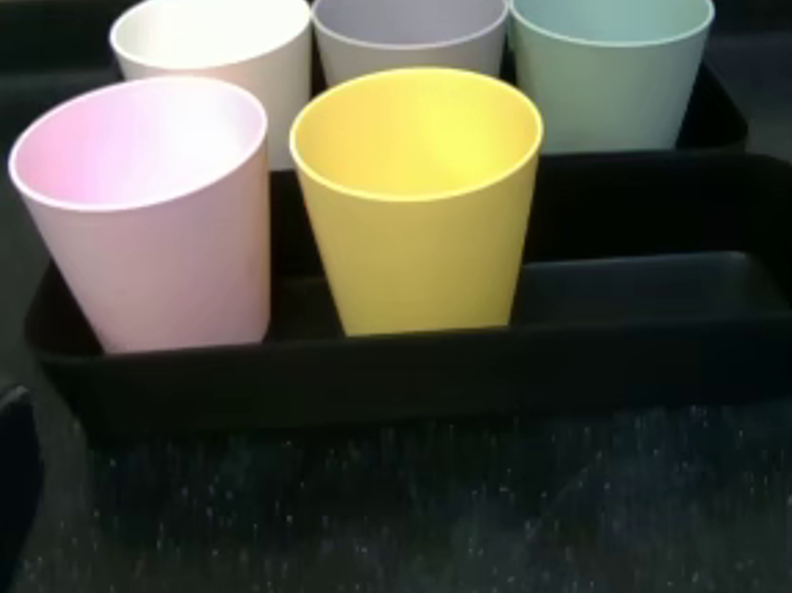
| camera-to-black tray distance | 13.0 inches. |
| estimated width of the pink cup near (142, 216) | 2.7 inches. |
| farther one between the pink cup near (142, 216) and the pale green cup near (611, 51) | The pale green cup. |
